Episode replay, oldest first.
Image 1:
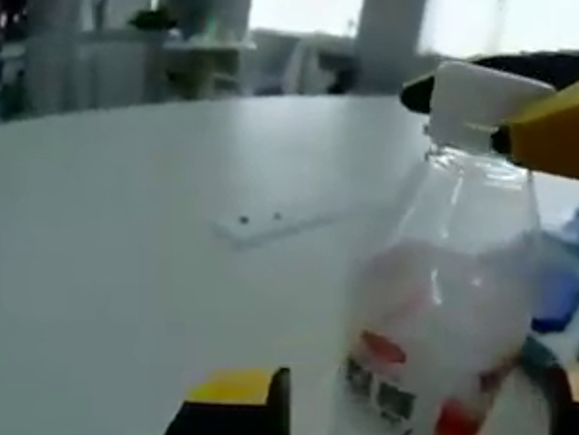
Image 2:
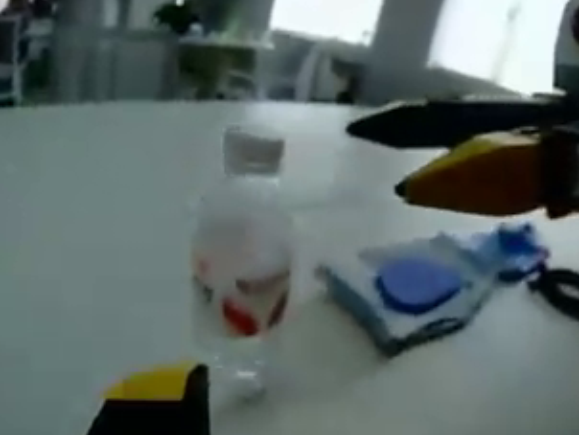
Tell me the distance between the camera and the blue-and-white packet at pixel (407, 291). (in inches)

The camera is separated from the blue-and-white packet at pixel (407, 291) by 15.1 inches.

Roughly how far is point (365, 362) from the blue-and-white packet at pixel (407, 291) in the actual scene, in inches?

Measured in 3D, the distance from point (365, 362) to the blue-and-white packet at pixel (407, 291) is 4.0 inches.

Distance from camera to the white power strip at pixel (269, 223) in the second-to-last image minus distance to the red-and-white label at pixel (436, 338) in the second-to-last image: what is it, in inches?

Behind the red-and-white label at pixel (436, 338) in the second-to-last image, at a greater camera distance, sits the white power strip at pixel (269, 223) in the second-to-last image, by 11.7 inches.

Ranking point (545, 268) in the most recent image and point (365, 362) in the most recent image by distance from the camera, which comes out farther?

As for point (545, 268) in the most recent image and point (365, 362) in the most recent image, the farther away is point (545, 268) in the most recent image.

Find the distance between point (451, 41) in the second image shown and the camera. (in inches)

Relative to the camera, point (451, 41) in the second image shown sits at a depth of 101.4 inches.

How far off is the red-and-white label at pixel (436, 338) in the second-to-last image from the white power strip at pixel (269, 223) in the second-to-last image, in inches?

The segment joining the white power strip at pixel (269, 223) in the second-to-last image and the red-and-white label at pixel (436, 338) in the second-to-last image has a length of 12.0 inches.

